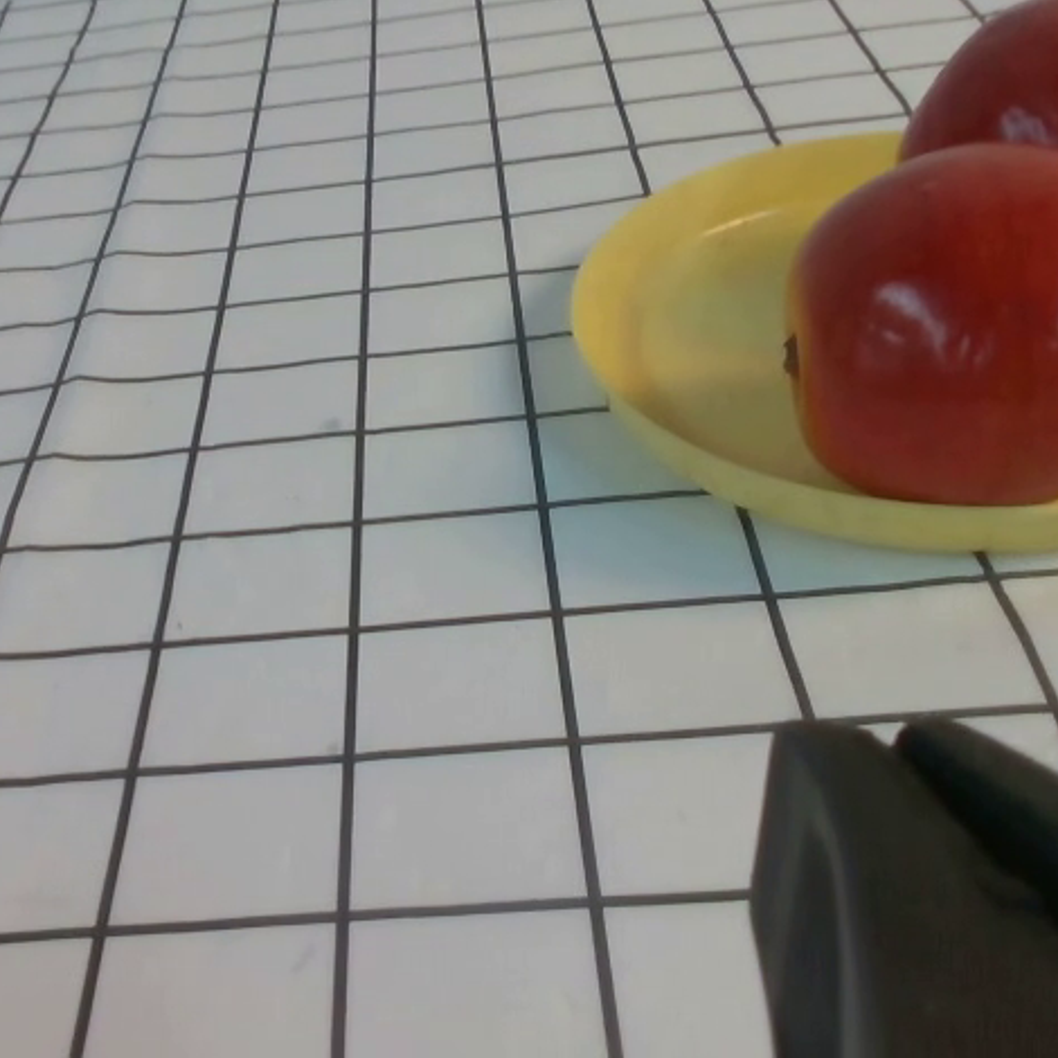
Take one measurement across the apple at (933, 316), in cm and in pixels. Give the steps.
True span ≈ 7.5 cm
Endpoints: (933, 149), (933, 503)
Apparent span = 503 - 149 = 354 px
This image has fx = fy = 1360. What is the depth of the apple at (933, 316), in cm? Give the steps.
Distance from the camera = focal length × true span / apparent span = 1360 × 7.5 / 354 = 28.8 cm
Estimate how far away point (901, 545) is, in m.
0.30
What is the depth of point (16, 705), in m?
0.32
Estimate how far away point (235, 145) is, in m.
0.55
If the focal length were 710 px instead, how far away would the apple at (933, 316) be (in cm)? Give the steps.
Distance from the camera = focal length × true span / apparent span = 710 × 7.5 / 354 = 15.0 cm
